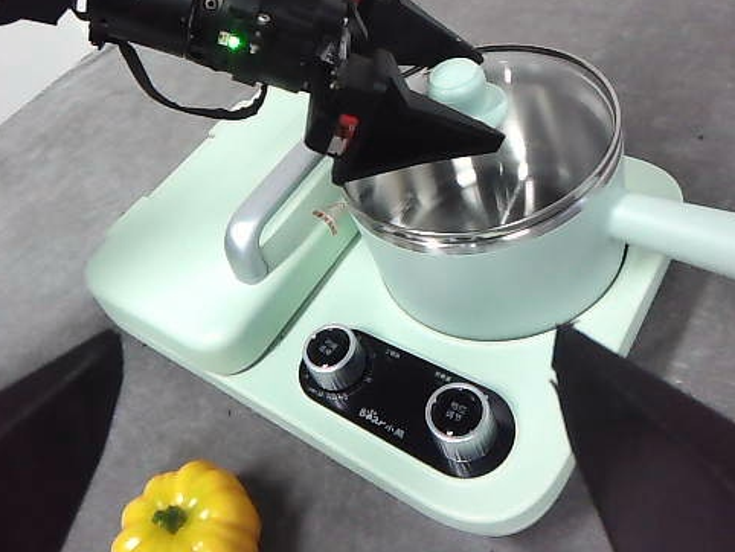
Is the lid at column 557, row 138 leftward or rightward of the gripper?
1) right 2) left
1
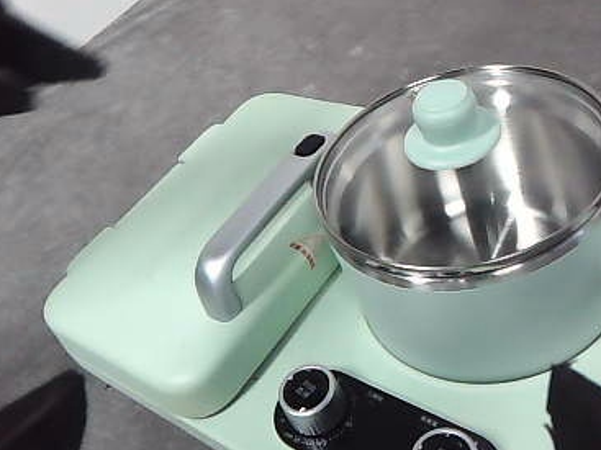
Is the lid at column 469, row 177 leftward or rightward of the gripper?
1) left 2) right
2
